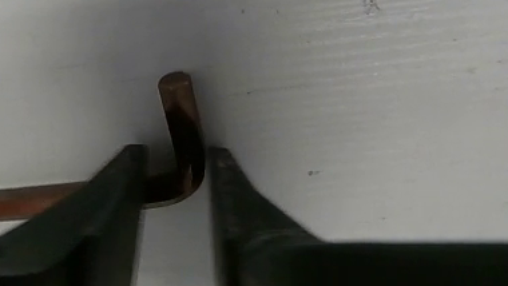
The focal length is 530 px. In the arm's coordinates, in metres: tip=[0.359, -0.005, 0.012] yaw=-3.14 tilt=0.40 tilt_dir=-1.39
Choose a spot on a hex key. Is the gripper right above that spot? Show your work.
Hex key: at (170, 187)
Spot straight below the gripper: (175, 158)
Error right in the picture ≈ -0.001 m
Error up in the picture ≈ -0.009 m
Picture right, in the arm's axes = (cos(yaw), sin(yaw)) = (cos(-3.14), sin(-3.14)) = (-1.000, -0.002)
Picture up, in the arm's axes = (-sin(yaw), cos(yaw)) = (0.002, -1.000)
Move = error right × picture right + error up × picture up = -0.001 × (-1.000, -0.002) + (-0.009) × (0.002, -1.000) = (0.001, 0.009) m
New position = tip + move = (0.359, -0.005) + (0.001, 0.009) = (0.360, 0.004) m
Distance to move = √(0.001² + 0.009²) = 0.009 m
Lined up (within 0.02 m)? 0.009 < 0.02, so yes
